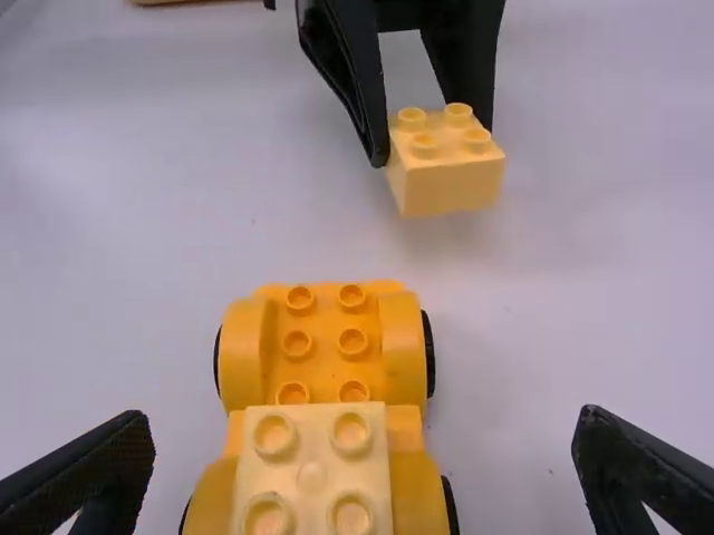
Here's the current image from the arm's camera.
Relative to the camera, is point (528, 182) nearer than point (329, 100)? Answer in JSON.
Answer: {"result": true}
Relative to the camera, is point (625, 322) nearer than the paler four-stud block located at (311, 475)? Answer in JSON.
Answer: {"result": false}
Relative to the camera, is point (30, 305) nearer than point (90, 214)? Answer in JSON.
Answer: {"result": true}
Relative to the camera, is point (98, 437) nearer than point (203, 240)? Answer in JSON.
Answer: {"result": true}
